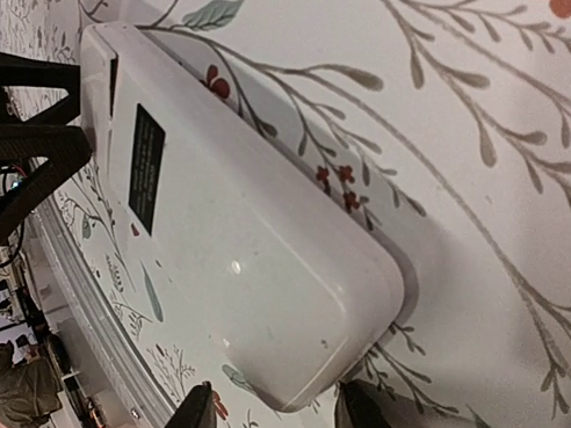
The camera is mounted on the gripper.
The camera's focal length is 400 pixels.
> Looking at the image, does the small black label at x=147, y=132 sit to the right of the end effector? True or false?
False
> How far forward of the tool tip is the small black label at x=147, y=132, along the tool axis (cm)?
Approx. 3.6 centimetres.
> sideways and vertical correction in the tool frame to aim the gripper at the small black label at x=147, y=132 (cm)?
Left 3.3 centimetres / up 6.0 centimetres.
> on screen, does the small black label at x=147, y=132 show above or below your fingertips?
Above.
